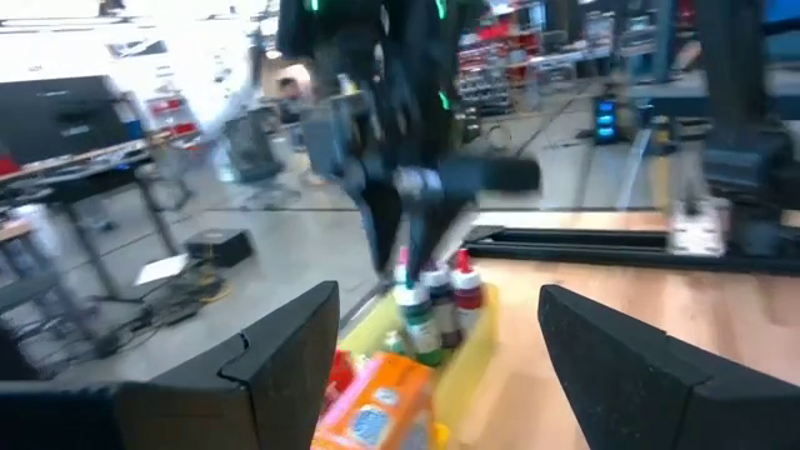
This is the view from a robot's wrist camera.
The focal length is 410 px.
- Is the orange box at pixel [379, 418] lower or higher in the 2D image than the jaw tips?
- lower
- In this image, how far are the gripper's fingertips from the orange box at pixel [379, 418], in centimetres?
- 14.5 centimetres
